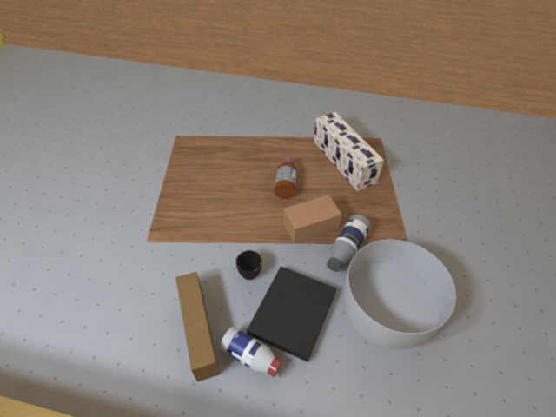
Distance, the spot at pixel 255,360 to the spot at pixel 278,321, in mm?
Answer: approximately 88mm
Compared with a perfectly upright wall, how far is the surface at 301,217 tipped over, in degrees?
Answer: approximately 90°
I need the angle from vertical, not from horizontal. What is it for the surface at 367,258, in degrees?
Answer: approximately 3°
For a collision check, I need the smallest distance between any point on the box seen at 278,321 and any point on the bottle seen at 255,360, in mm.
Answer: approximately 8mm
